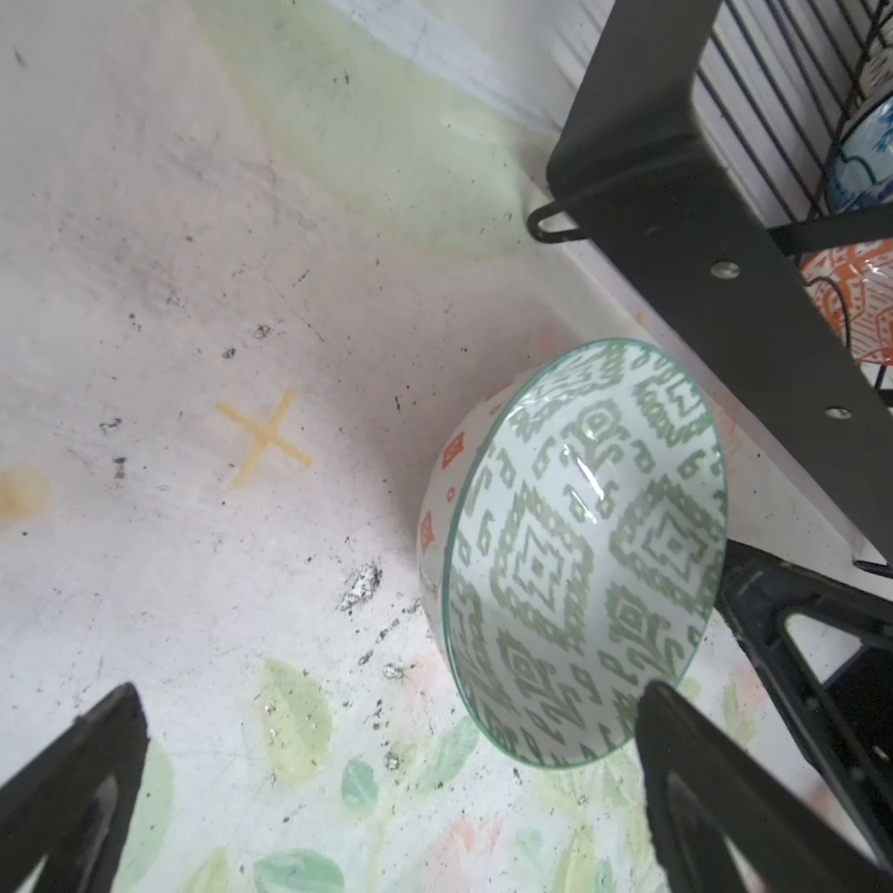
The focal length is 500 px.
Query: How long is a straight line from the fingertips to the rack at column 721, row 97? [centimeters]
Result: approx. 28.1 cm
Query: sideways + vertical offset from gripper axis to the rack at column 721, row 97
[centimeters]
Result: right by 15.4 cm; up by 11.2 cm
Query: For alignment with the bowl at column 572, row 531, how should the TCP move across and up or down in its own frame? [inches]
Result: right by 2.9 in; down by 1.4 in
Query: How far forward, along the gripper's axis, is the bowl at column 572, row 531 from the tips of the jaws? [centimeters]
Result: approx. 9.9 cm
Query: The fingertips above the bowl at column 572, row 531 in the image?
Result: no
